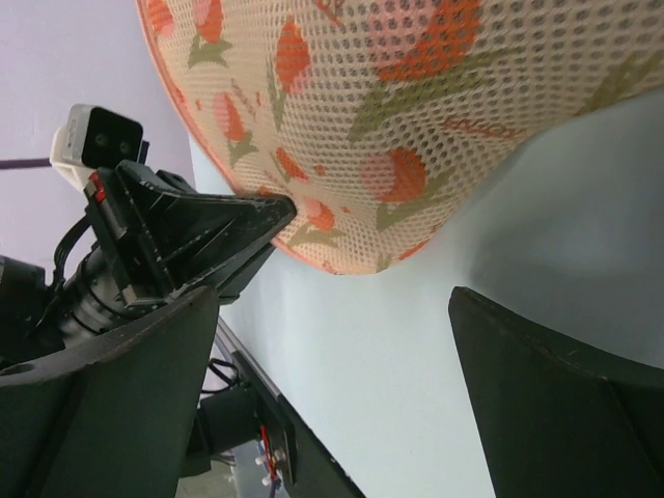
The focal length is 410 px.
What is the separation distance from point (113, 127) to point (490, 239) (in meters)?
0.27

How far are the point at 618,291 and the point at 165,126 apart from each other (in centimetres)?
68.5

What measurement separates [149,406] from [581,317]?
11.8cm

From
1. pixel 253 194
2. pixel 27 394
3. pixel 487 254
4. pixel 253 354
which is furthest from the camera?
pixel 253 354

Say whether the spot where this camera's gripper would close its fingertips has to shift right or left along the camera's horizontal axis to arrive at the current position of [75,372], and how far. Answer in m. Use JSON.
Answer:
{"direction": "left", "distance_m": 0.046}

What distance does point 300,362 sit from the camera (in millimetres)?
339

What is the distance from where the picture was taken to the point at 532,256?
0.12 metres

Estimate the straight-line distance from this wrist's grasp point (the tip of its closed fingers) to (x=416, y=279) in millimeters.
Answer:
48

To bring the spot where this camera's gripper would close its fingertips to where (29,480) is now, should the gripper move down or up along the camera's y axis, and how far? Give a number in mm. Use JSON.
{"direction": "down", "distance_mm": 21}

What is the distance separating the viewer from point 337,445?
30.1 cm

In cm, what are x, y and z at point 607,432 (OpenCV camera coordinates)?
(4.5, 3.0, 6.6)

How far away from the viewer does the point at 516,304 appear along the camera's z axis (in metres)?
0.13

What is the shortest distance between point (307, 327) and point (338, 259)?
0.414 ft

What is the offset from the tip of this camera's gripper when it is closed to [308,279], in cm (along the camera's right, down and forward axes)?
(-1.6, 0.6, 14.3)

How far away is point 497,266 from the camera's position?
0.14 meters

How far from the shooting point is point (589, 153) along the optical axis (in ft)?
0.34

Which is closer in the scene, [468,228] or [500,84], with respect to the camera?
[500,84]

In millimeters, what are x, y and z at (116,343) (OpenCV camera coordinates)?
(-50, 22, 94)

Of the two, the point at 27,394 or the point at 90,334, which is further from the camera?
the point at 90,334

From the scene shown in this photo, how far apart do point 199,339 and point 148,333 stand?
35mm

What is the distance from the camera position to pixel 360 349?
0.788ft

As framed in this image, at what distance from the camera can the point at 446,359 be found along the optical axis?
171 millimetres

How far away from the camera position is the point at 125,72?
618mm

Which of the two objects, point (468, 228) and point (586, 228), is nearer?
point (586, 228)

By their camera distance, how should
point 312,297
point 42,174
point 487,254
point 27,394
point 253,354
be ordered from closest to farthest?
point 27,394, point 487,254, point 312,297, point 253,354, point 42,174

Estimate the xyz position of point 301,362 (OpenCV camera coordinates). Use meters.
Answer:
(-0.026, 0.096, 0.339)

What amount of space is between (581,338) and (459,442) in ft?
0.28
